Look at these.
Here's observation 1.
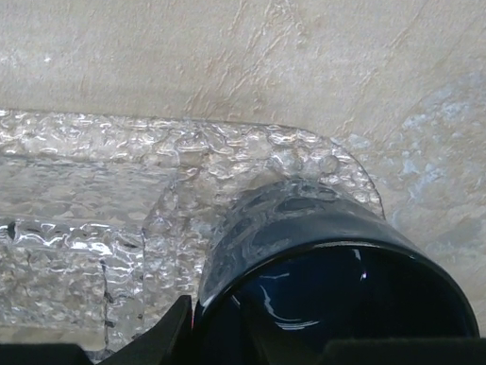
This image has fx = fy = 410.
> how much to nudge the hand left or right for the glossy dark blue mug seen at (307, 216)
Right: 0.030 m
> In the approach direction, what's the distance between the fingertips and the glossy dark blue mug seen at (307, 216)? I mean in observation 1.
0.012 m
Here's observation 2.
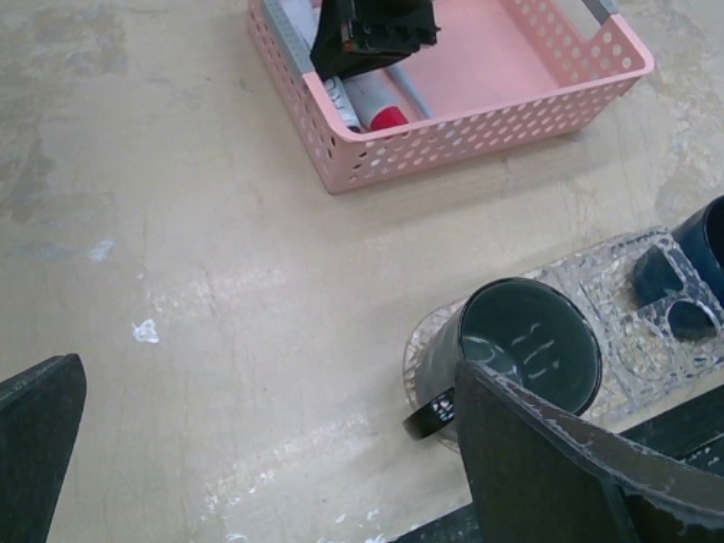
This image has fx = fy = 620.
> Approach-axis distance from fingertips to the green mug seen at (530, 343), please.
0.156 m
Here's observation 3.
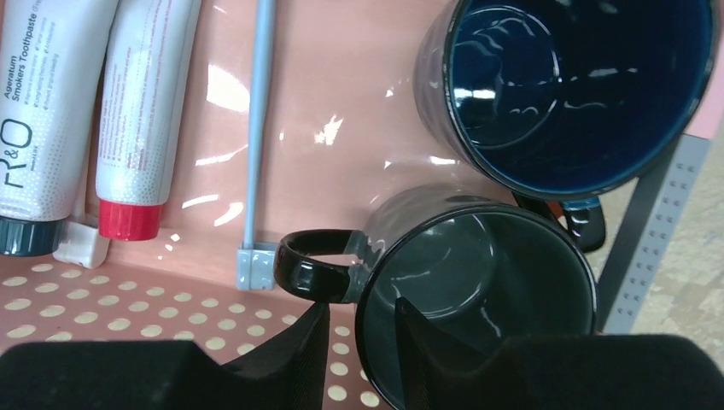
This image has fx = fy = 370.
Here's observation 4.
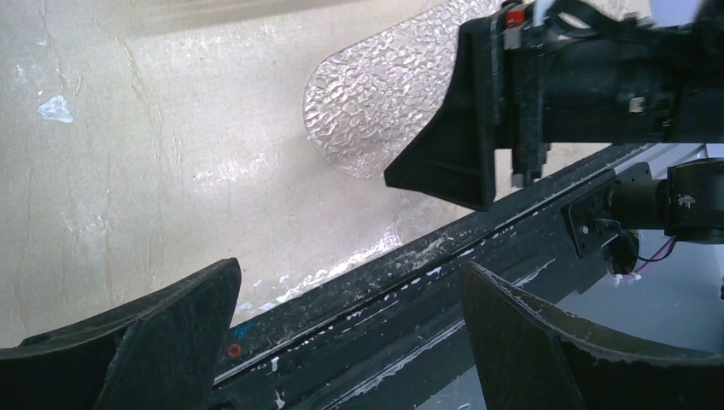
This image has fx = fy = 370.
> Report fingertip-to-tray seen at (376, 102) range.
0.227 m
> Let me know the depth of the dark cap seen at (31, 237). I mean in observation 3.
0.171 m
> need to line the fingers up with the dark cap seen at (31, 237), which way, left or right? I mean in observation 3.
Left
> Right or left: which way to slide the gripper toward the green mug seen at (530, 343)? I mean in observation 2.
Right
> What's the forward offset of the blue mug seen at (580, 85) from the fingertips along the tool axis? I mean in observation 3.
0.079 m
